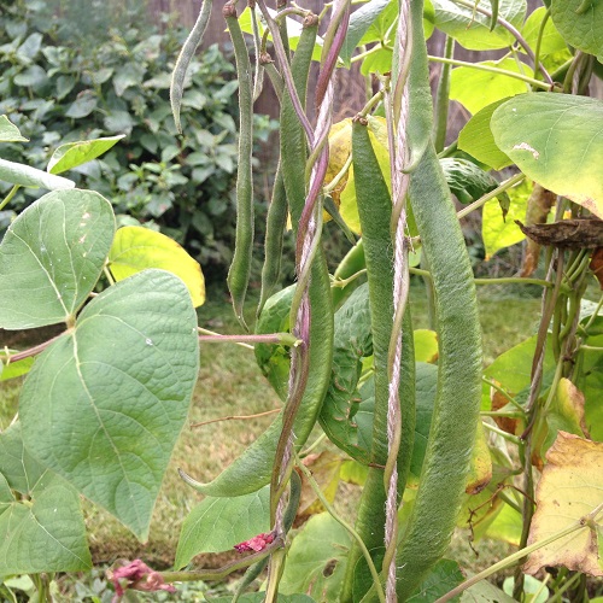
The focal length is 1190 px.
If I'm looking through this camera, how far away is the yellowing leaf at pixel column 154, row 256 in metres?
0.690

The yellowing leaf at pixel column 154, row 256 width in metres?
0.036

